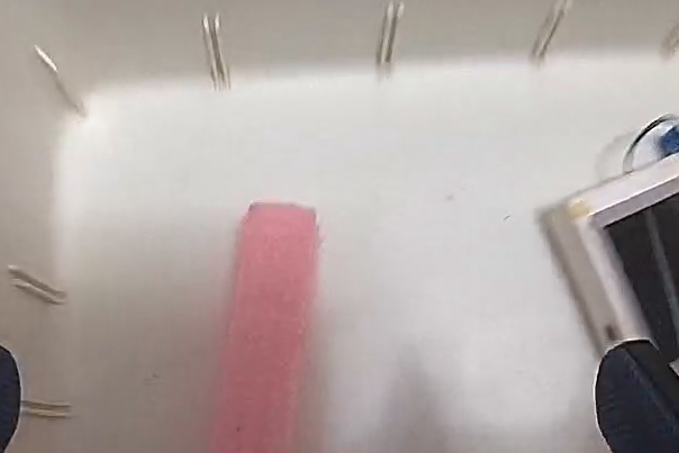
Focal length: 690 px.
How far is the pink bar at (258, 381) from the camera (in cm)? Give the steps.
Real span ~ 2.3 cm
Opposite edges: (219, 378), (302, 386)
Apparent span = sqrt((302 - 219)**2 + (386 - 378)**2) = 83 px
Depth = focal length * real span / apparent span = 690 * 2.3 / 83 = 19.1 cm
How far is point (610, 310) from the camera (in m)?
0.191
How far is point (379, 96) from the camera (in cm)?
24.5
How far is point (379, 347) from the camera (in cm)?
21.1
